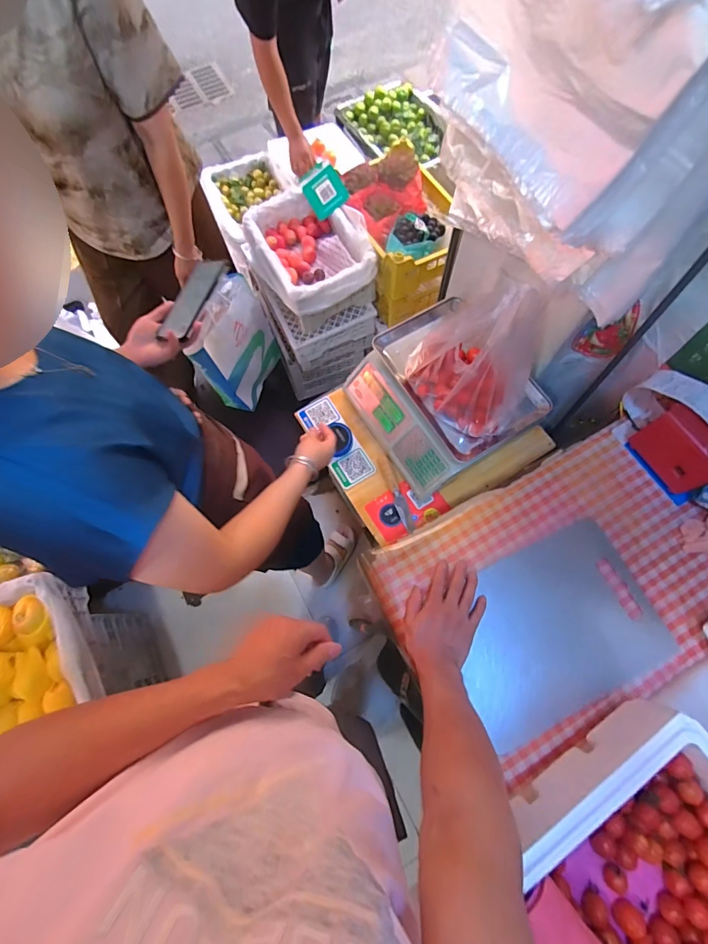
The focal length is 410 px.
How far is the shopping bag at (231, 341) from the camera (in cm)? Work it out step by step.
Endpoints: (230, 273), (253, 410)
True size ≈ 45.7 cm
Size in the image = √((253 − 230)² + (410 − 273)²) = 139 px
Distance from the camera = focal length × true size / size in the image = 410 × 45.7 / 139 = 134.8 cm
